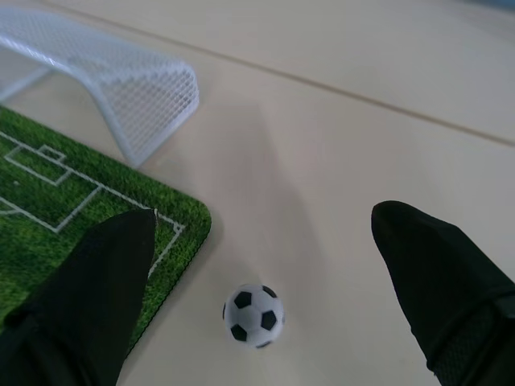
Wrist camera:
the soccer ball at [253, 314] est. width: 2.3 centimetres.
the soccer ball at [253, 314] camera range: 11.7 centimetres.
